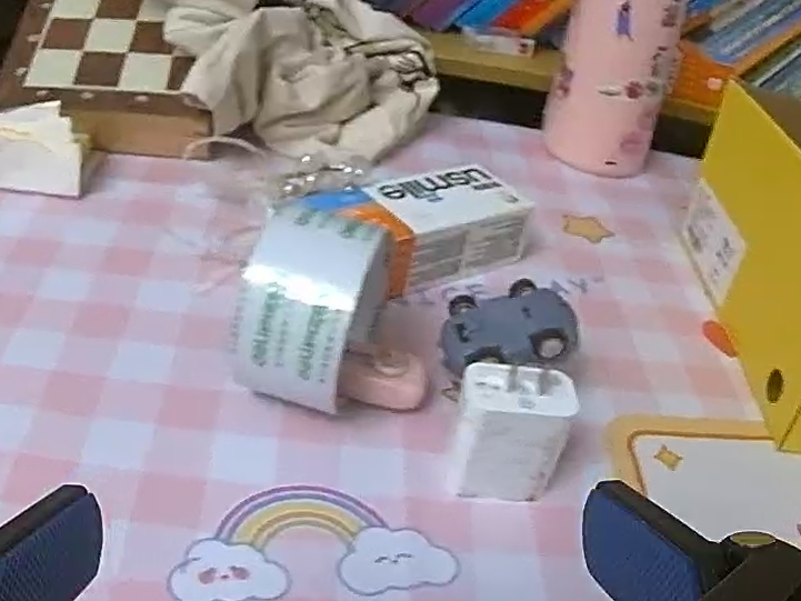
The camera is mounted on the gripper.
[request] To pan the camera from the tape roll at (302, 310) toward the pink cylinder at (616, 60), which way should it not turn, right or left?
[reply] left
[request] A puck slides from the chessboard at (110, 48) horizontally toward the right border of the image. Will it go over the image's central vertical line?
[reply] yes
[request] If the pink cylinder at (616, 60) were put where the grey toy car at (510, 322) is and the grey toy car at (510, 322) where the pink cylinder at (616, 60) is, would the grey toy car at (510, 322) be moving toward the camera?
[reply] no
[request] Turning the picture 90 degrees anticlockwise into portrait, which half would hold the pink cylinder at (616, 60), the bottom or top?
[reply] top
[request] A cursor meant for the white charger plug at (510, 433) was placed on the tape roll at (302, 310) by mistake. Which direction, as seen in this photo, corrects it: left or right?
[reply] right
